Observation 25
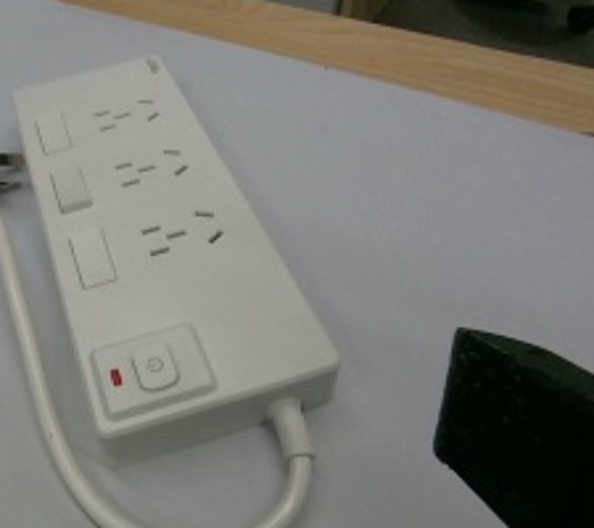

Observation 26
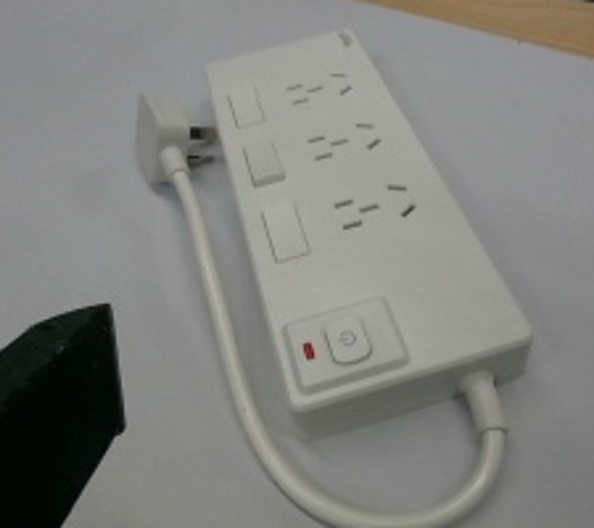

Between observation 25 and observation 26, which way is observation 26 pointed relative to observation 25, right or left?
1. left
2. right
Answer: 1
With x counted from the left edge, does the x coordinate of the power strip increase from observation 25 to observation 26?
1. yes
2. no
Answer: 1
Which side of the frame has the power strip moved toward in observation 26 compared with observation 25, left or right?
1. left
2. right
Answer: 2
